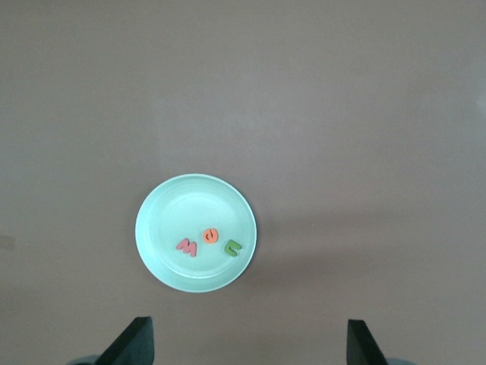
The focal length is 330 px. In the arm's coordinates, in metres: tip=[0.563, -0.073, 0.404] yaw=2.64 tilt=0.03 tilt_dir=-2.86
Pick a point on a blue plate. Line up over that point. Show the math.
Blue plate: at (196, 232)
Spot straight below the gripper: (260, 219)
Error right in the image ~ -0.111 m
Error up in the image ~ -0.021 m
Image right, in the arm's axes = (cos(yaw), sin(yaw)) = (cos(2.64), sin(2.64)) = (-0.877, 0.481)
Image up, in the arm's axes = (-sin(yaw), cos(yaw)) = (-0.481, -0.877)
Move = error right * image right + error up * image up = -0.111 * (-0.877, 0.481) + (-0.021) * (-0.481, -0.877) = (0.107, -0.035) m
Goal = tip + move = (0.563, -0.073) + (0.107, -0.035) = (0.670, -0.108) m
Length of the move = sqrt(0.107**2 + (-0.035)**2) = 0.113 m
Already lined up (within 0.02 m)? 0.113 >= 0.02, so no
